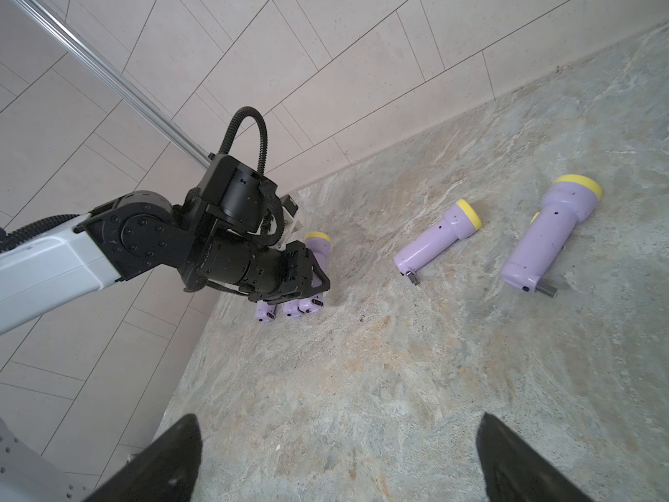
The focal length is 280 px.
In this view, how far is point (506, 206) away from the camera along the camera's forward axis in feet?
1.228

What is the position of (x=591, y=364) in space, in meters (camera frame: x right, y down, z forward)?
(0.227, 0.093, 0.243)

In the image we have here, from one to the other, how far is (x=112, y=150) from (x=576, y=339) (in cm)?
96.8

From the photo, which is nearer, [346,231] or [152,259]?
[152,259]

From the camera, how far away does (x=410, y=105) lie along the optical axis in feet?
1.911

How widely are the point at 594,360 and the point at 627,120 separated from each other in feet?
0.899

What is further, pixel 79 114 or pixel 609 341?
pixel 79 114

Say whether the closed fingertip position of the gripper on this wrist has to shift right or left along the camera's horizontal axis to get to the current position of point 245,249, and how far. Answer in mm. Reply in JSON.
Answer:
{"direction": "left", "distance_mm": 106}

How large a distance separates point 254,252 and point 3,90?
70.9cm

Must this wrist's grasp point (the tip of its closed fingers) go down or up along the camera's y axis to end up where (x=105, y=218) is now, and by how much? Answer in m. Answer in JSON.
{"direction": "up", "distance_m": 0.081}

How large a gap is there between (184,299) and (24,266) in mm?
608

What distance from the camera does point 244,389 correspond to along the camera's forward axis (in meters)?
0.514

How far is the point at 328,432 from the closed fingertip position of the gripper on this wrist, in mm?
321

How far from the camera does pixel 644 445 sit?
0.665ft

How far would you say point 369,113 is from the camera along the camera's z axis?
622 mm

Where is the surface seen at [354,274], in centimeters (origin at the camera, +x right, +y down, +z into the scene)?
(3.4, 4.0, 48.7)

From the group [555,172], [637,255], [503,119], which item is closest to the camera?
[637,255]

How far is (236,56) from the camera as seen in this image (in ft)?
2.025

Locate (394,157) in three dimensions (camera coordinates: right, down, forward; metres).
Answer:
(0.124, -0.181, 0.601)

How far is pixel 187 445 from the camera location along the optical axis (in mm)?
79

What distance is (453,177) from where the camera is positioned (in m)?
0.462

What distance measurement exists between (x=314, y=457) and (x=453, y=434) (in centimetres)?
18.6

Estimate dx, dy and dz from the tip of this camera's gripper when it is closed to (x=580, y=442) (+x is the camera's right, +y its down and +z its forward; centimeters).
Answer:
(20.2, 9.1, 13.0)

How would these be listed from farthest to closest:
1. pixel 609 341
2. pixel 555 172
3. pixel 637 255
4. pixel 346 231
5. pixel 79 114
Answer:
1. pixel 79 114
2. pixel 346 231
3. pixel 555 172
4. pixel 637 255
5. pixel 609 341

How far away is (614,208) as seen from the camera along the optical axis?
297 millimetres

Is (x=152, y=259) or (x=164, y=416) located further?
(x=164, y=416)

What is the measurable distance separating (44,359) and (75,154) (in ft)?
1.408
